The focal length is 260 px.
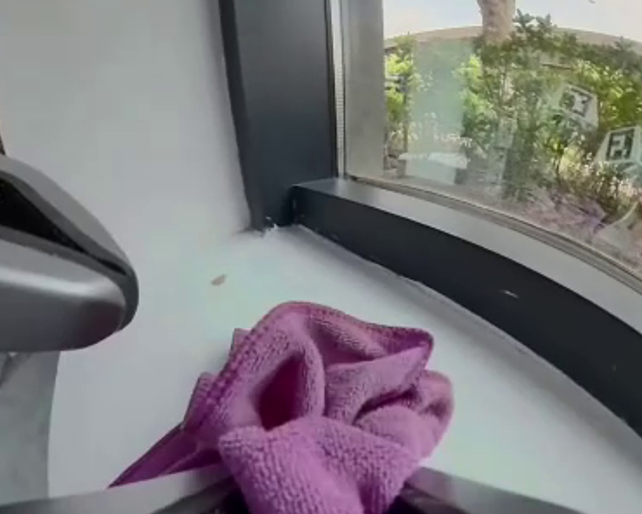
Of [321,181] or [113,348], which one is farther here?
[321,181]

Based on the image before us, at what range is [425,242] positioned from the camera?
19.6 cm

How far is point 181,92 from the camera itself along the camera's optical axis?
25.7 cm

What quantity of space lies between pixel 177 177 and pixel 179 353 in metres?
0.211

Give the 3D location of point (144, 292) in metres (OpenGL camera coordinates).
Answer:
(-0.184, -0.030, -0.243)

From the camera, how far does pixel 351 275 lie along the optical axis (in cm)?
23.5

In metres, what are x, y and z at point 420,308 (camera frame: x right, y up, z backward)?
(0.075, -0.036, -0.186)

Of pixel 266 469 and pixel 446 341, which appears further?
pixel 446 341

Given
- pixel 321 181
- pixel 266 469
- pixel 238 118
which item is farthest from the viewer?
pixel 321 181

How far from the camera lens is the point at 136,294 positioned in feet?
0.238

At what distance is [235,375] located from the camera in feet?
0.255

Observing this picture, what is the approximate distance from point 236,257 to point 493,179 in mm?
270

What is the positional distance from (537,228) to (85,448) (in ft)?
1.187

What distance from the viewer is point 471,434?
98 mm

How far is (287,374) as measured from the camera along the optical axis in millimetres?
86

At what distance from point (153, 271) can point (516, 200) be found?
15.08 inches

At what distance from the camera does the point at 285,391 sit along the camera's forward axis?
0.084 metres

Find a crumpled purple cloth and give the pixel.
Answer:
[318, 410]
